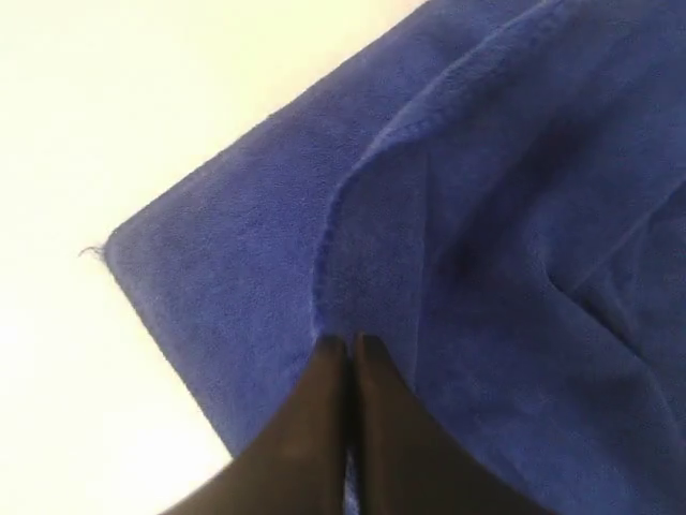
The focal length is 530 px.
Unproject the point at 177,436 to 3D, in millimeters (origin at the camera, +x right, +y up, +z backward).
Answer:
(-78, -97, -254)

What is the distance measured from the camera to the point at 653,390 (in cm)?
23.0

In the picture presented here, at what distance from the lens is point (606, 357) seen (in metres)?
0.23

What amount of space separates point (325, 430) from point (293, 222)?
7.35 inches

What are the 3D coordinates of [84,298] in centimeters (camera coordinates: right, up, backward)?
(-13.3, -3.4, -27.6)

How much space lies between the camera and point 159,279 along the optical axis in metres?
0.27

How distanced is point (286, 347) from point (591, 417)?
13.7cm

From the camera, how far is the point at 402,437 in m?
0.08

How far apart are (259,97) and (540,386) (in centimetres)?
20.5

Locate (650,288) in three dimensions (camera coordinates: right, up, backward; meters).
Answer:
(0.142, -0.025, -0.245)

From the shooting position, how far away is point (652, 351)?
239 millimetres

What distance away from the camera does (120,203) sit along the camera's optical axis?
0.29m

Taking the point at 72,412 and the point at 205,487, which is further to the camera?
the point at 72,412

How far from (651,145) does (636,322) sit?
8.3cm

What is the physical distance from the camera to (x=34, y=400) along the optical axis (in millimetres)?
266

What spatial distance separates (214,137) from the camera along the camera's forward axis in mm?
291

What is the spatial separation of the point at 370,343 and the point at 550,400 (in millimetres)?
158

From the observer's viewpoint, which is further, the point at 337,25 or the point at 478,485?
the point at 337,25

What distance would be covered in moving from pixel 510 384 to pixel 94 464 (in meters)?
0.20

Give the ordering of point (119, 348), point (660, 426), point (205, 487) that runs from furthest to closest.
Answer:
point (119, 348) > point (660, 426) > point (205, 487)

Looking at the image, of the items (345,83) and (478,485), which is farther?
(345,83)

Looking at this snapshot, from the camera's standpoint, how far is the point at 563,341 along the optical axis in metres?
0.24

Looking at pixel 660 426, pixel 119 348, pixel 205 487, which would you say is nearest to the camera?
pixel 205 487
